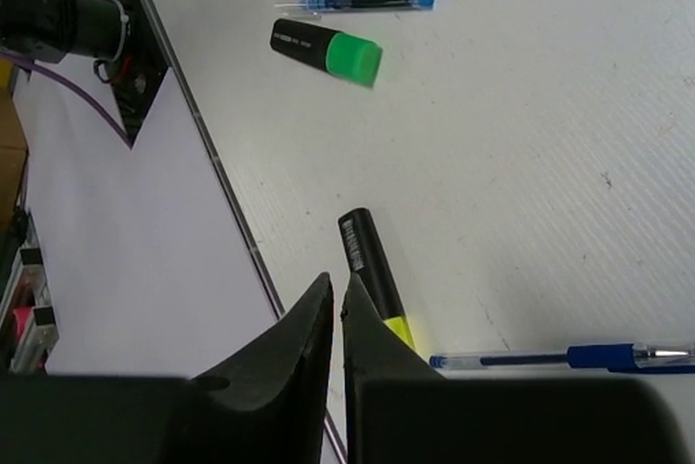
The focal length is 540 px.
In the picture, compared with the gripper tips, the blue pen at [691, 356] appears lower.
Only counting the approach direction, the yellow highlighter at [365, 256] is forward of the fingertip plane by 12 cm.
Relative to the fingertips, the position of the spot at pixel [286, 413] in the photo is lower.
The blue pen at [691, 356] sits 16 cm from the gripper's fingertips.
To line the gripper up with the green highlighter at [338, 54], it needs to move 1 cm to the left.
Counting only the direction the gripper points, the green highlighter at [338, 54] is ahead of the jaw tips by 22 cm.
